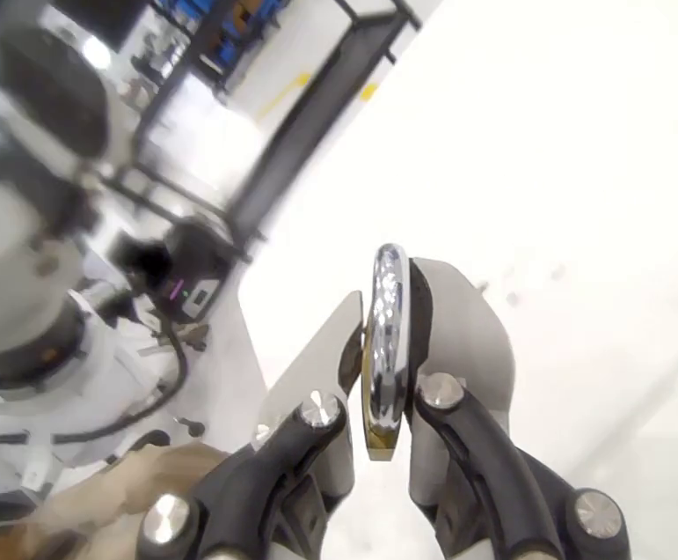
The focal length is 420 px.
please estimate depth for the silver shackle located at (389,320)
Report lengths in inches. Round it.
4 inches

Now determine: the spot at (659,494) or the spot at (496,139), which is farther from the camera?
the spot at (496,139)

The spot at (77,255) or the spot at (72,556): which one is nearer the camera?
the spot at (77,255)

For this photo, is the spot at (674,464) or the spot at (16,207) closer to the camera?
the spot at (674,464)

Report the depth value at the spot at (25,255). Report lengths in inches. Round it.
8 inches

